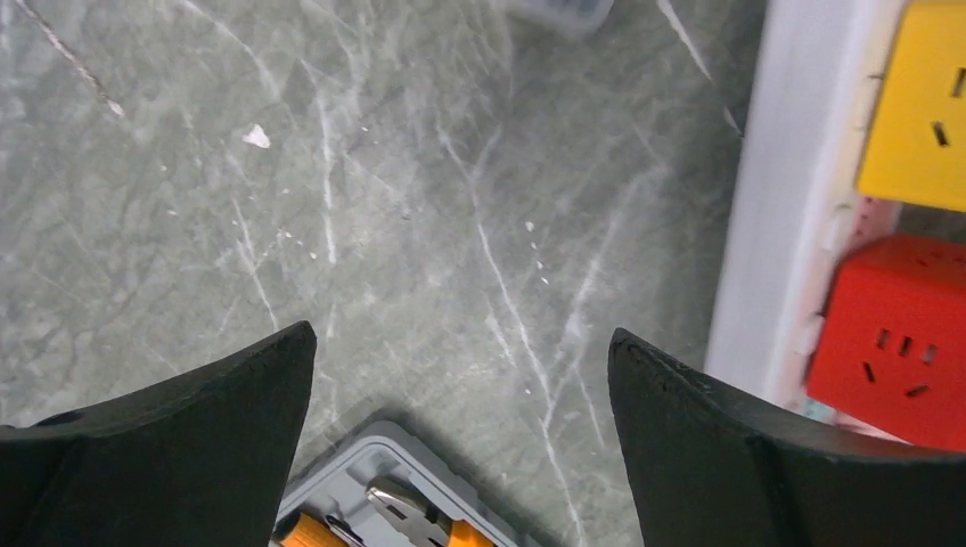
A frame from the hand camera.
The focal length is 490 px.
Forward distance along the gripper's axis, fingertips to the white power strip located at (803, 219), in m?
0.039 m

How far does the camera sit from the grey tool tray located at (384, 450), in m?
0.265 m

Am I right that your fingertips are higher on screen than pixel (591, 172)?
no

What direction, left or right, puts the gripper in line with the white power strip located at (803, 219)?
right

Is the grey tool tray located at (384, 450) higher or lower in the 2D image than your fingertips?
lower

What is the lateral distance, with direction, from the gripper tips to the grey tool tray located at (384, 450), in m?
left 0.047 m

